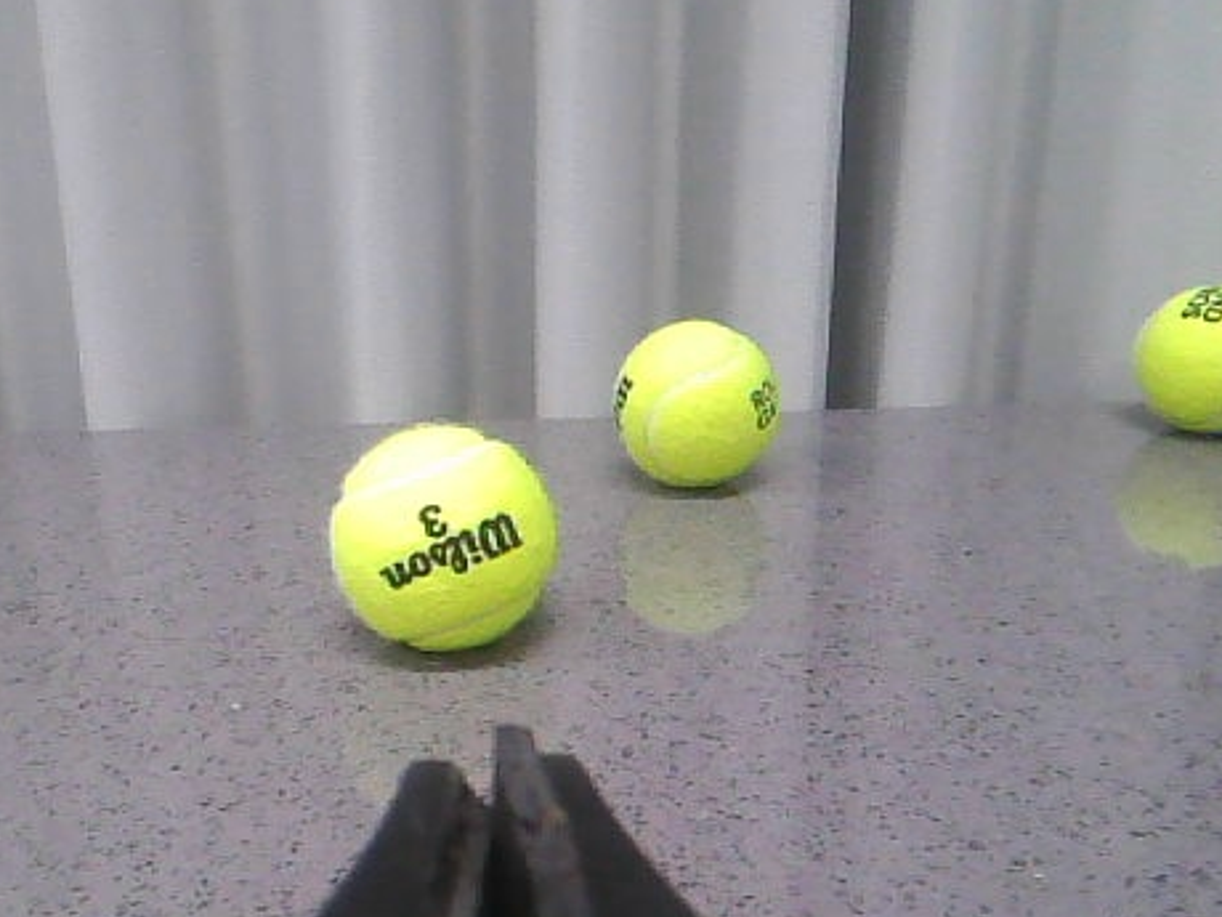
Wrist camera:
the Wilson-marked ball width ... 66 millimetres.
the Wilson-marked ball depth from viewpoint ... 365 millimetres.
